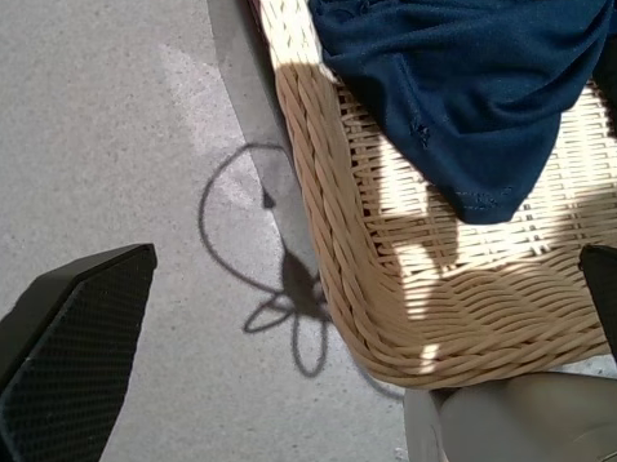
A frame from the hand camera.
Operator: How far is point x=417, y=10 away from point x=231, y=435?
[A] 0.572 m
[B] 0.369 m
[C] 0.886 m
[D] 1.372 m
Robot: [A]
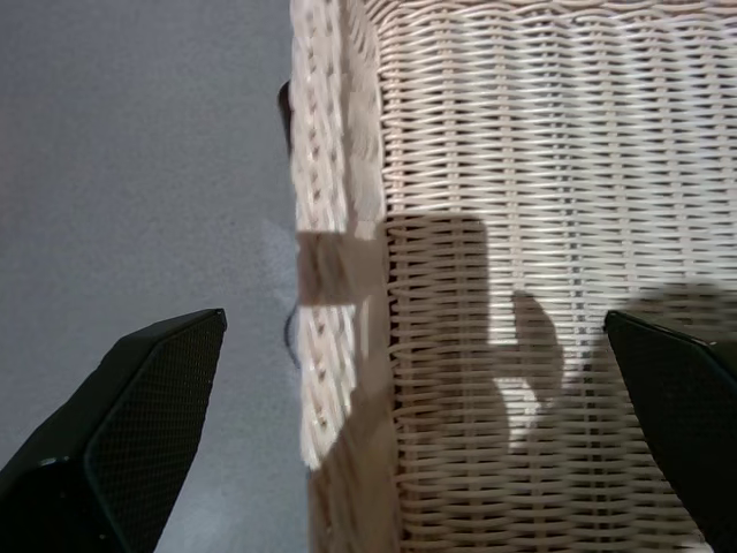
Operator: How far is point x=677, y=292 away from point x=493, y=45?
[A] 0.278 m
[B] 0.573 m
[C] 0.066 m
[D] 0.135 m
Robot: [D]
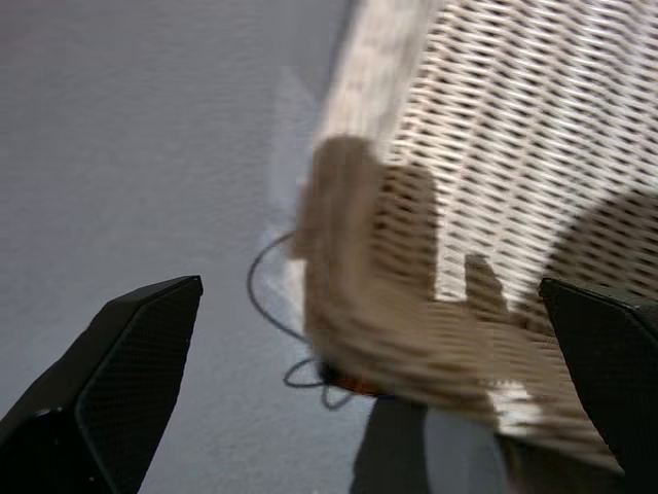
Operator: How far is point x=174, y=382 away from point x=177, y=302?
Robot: 0.018 m.
